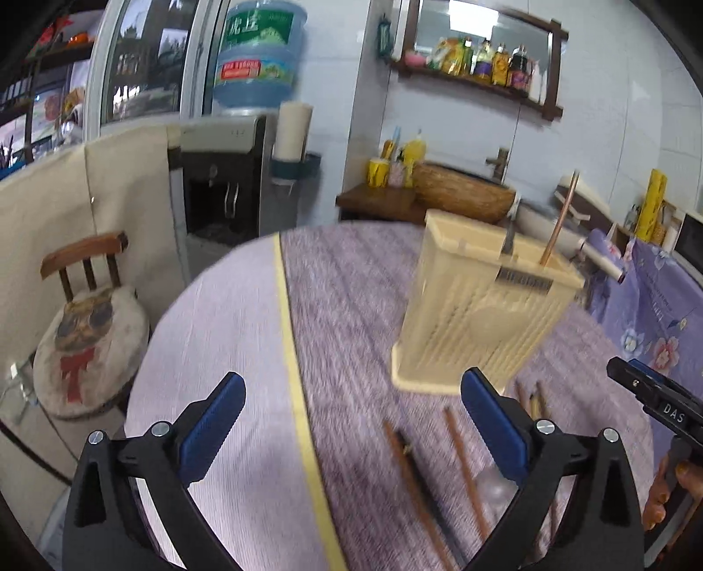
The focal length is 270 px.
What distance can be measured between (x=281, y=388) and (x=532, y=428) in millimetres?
215

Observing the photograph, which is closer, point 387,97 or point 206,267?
point 206,267

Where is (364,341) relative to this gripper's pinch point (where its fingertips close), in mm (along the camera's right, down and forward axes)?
(14, 17, 172)

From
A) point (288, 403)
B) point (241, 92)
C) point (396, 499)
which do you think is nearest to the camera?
point (396, 499)

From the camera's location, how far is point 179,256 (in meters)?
0.83

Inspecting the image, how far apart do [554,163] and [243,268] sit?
129.4 centimetres

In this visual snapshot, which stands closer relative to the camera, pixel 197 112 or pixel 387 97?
pixel 197 112

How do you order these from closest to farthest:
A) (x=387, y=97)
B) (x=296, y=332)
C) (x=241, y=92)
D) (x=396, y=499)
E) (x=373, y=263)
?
(x=396, y=499) < (x=296, y=332) < (x=373, y=263) < (x=241, y=92) < (x=387, y=97)

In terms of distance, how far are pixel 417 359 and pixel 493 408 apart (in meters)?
0.15

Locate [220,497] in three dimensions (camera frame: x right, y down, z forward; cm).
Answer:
(-9.7, 14.9, 13.8)

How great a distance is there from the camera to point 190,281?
918 millimetres

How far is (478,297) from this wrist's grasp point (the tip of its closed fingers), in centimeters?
11.2

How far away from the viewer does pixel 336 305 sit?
34.8cm

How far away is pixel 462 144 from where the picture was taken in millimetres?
975

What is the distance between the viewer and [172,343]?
0.812ft

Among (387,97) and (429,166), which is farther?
(387,97)

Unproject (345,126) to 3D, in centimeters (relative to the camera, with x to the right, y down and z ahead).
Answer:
(-2.4, -54.3, 74.9)

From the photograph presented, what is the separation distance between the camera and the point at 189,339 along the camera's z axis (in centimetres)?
25.9

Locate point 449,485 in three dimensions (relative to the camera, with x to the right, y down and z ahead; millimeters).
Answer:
(79, 156, 171)

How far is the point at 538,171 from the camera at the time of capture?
900mm

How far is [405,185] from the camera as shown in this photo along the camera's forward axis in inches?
41.37

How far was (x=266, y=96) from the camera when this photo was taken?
0.61 meters

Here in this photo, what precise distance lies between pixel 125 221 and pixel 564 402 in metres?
1.05

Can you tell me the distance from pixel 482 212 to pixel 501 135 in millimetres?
517

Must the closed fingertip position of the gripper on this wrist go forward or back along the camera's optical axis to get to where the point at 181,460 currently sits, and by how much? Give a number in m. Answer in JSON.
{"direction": "back", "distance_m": 0.078}

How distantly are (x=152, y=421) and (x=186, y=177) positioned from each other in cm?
80.7

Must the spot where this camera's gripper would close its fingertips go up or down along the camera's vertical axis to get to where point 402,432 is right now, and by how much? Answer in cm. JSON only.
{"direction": "down", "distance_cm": 8.6}
